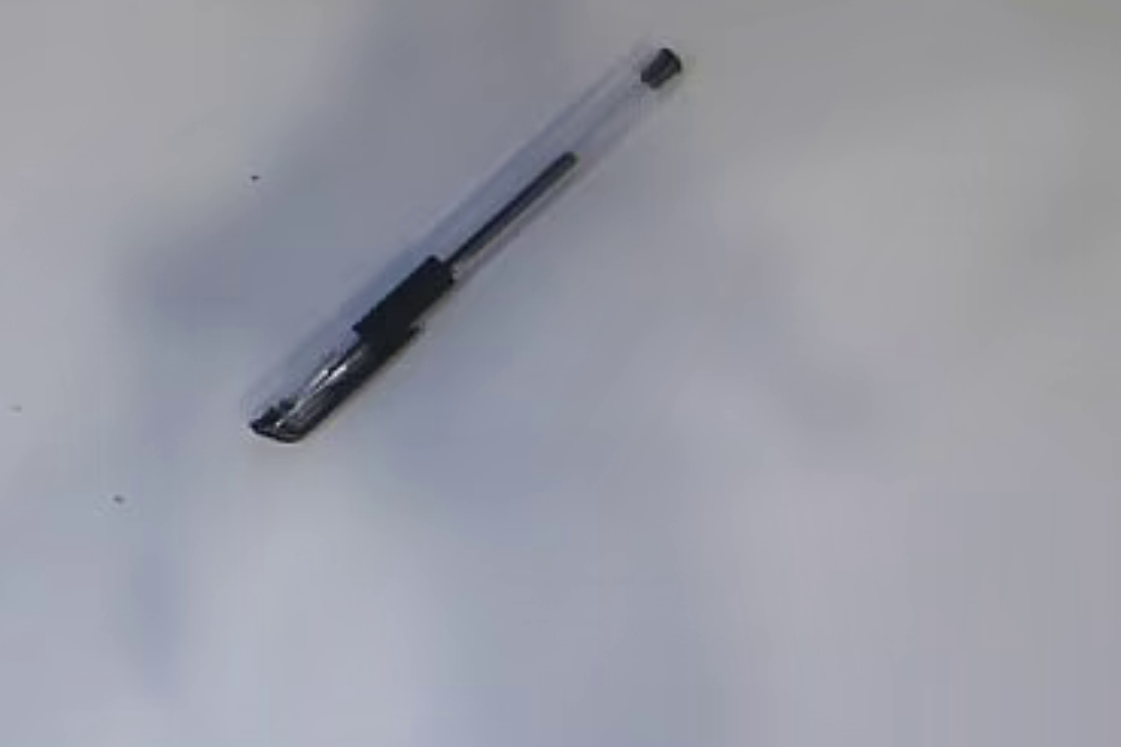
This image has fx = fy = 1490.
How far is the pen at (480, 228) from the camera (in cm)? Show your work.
Actual size ≈ 14.9 cm
Edge pixels: (268, 436), (664, 50)
Size in the image = √((664 - 268)² + (436 - 50)²) = 553 px
Depth = focal length · actual size / size in the image = 1490 · 14.9 / 553 = 40.1 cm
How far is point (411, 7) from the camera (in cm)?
42.1
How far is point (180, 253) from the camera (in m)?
0.42
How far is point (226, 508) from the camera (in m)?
0.42
